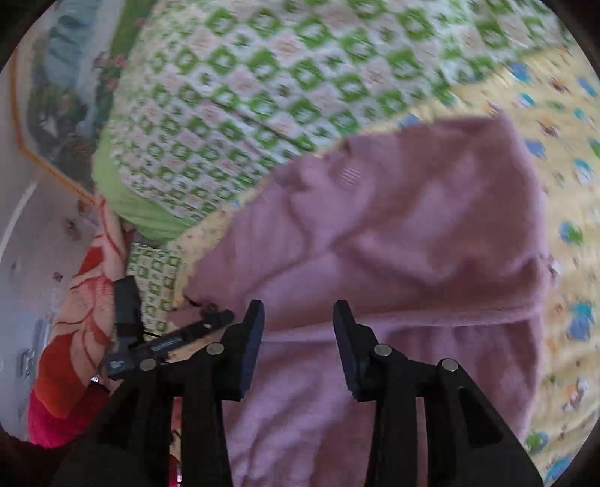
Question: Need depth of the point at (426, 74) from the camera.
Answer: Approx. 190 millimetres

Question: Give the depth of the point at (223, 153) relative to the camera.
Answer: Approx. 369 millimetres

Question: What is the distance between the camera and the point at (261, 79)?
Answer: Approx. 243 millimetres

Question: I'm wondering how far the point at (223, 153) is from the point at (426, 74).
Answer: Approx. 341 millimetres

Question: Guess how far the point at (310, 315) is from the lens.
Answer: Approx. 257 millimetres

Question: How do the point at (292, 191) and the point at (368, 65) compare, which is closer to the camera?
Answer: The point at (368, 65)

Question: Camera-to-point at (269, 282) range?
Answer: Approx. 305 millimetres

